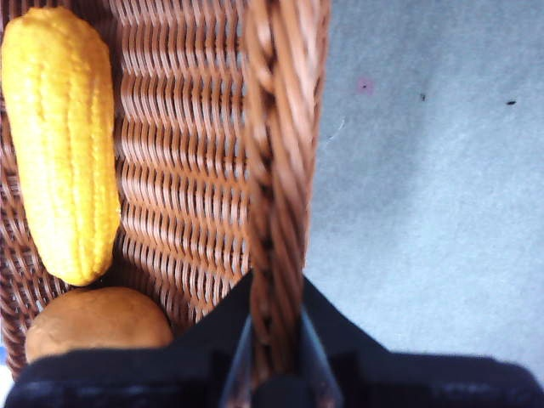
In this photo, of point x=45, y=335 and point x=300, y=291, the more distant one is point x=45, y=335.
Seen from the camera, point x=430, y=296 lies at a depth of 28 cm.
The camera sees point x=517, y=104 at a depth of 24 cm.
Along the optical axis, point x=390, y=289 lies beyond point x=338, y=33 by 4 cm.
